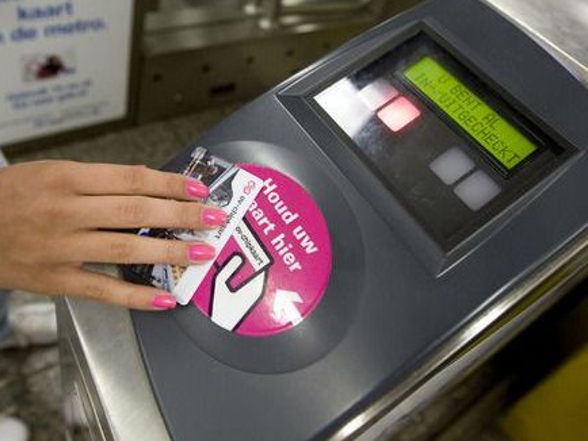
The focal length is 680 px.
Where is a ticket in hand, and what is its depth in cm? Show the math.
Location: (220, 195)
Endpoints: (161, 288), (237, 167)
Apparent size = √((237 - 161)² + (288 - 167)²) = 143 px
True size ≈ 8.9 cm
Distance = focal length · true size / apparent size = 680 · 8.9 / 143 = 42.3 cm
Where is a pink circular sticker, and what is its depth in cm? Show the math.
Location: (270, 261)
Endpoints: (240, 333), (301, 187)
Apparent size = √((301 - 240)² + (333 - 187)²) = 158 px
True size ≈ 9.3 cm
Distance = focal length · true size / apparent size = 680 · 9.3 / 158 = 40.0 cm
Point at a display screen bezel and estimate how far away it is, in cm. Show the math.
Location: (488, 94)
Endpoints: (333, 75), (539, 186)
Apparent size = √((539 - 333)² + (186 - 75)²) = 234 px
True size ≈ 15.0 cm
Distance = focal length · true size / apparent size = 680 · 15.0 / 234 = 43.6 cm
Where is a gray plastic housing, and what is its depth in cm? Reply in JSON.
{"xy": [375, 248], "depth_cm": 40.6}
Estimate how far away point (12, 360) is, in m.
0.922
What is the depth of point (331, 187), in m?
0.429
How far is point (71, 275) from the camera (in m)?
0.396
